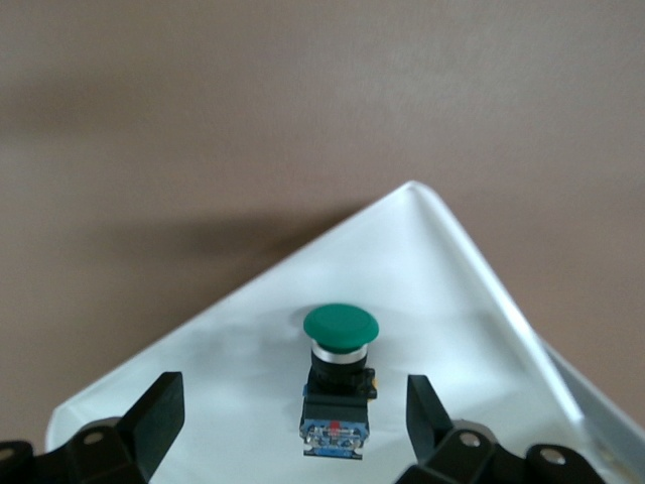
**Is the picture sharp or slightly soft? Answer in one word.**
Soft

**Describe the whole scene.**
A push button switch with a rounded green cap and a dark body lies in a white tray on a plain brown surface. Black gripper fingers reach in from the bottom left and bottom right, on either side of the switch. A soft shadow falls on the brown surface to the left of the tray.

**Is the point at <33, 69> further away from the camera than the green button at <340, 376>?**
Yes.

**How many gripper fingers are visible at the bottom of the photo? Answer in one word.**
Two

